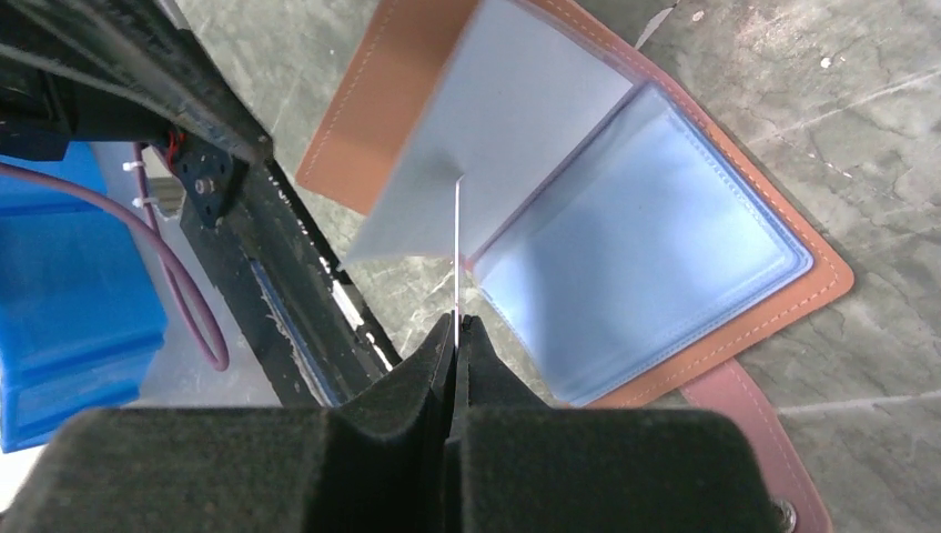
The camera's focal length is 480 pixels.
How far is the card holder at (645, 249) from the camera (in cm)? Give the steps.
Real size ~ 9.6 cm
Edges: (530, 356), (733, 170)
Apparent size = sqrt((733 - 530)**2 + (356 - 170)**2) = 275 px
Distance = focal length * real size / apparent size = 480 * 9.6 / 275 = 16.8 cm
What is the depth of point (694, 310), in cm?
14.8
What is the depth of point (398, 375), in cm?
9.5
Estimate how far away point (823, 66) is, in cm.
12.4
